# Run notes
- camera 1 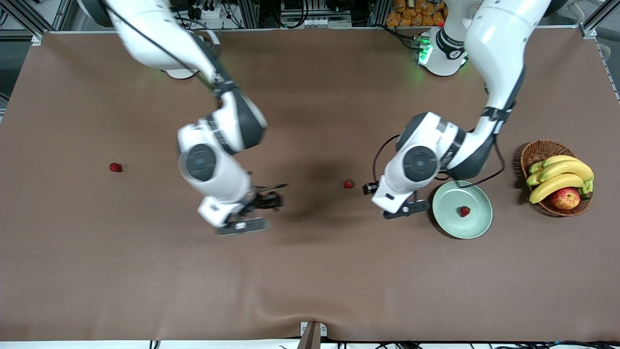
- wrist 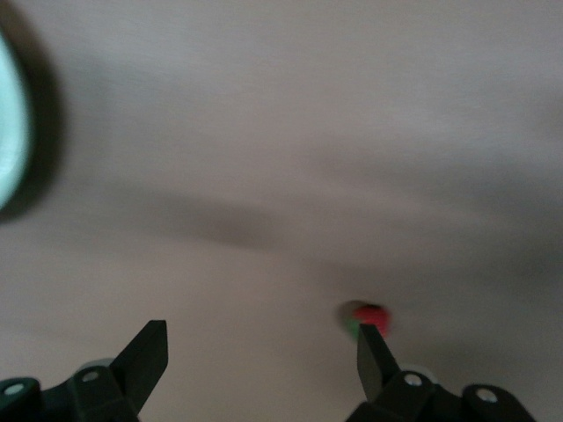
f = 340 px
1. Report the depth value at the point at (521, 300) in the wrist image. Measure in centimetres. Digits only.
27.2
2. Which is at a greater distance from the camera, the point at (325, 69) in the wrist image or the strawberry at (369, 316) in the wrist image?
strawberry at (369, 316) in the wrist image
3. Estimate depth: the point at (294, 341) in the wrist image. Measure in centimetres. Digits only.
29.6
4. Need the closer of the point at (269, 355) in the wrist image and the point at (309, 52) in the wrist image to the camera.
point at (309, 52) in the wrist image
